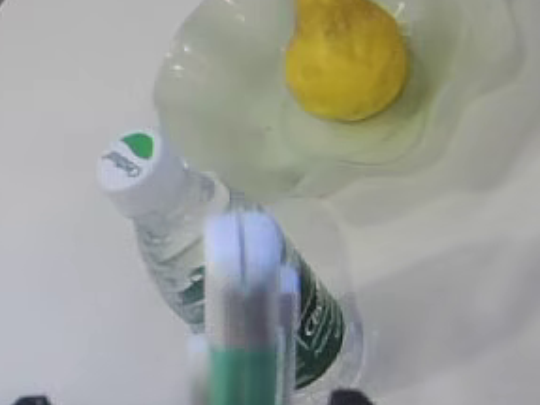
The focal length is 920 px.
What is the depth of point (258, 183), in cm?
55.5
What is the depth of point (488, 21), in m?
0.49
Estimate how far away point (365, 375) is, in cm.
45.9
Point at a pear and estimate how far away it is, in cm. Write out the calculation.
Pixel: (345, 55)
Endpoints: (296, 26), (403, 44)
Apparent size = sqrt((403 - 296)^2 + (44 - 26)^2) = 109 px
True size: about 6.1 cm
Depth = focal length * true size / apparent size = 920 * 6.1 / 109 = 51.5 cm
